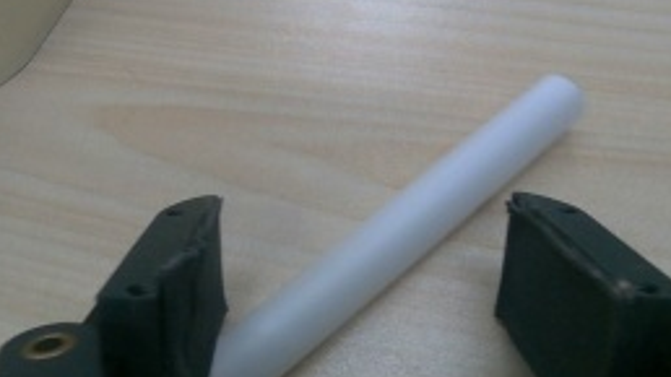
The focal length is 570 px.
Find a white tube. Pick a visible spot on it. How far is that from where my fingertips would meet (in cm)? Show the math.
Where the fingertips would meet: at (355, 227), depth ~ 11.2 cm
White tube: at (263, 344), depth ~ 9.5 cm
Forward = object depth - fingertip depth = 9.5 - 11.2 = -1.7 cm
Right of the fingertips ~ -1.7 cm
Down from the fingertips ~ 1.9 cm
Distance = sqrt(forward**2 + right**2 + down**2) = sqrt((-1.7)**2 + (-1.7)**2 + 1.9**2) = 3.1 cm
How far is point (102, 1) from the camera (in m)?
0.159
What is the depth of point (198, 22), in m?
0.153
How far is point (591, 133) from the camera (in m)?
0.130
